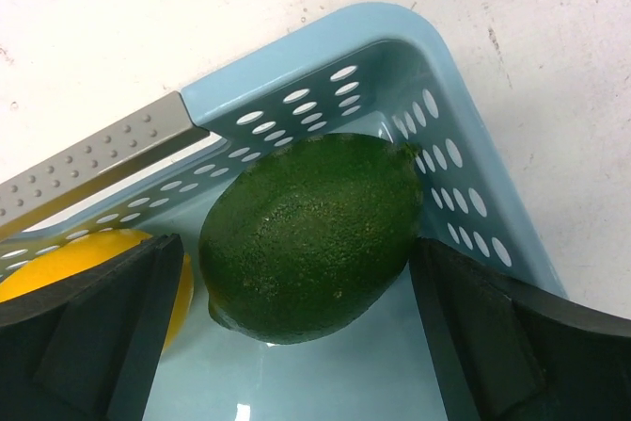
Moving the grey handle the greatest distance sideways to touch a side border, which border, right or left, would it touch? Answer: Right.
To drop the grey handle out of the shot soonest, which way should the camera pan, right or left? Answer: Right.
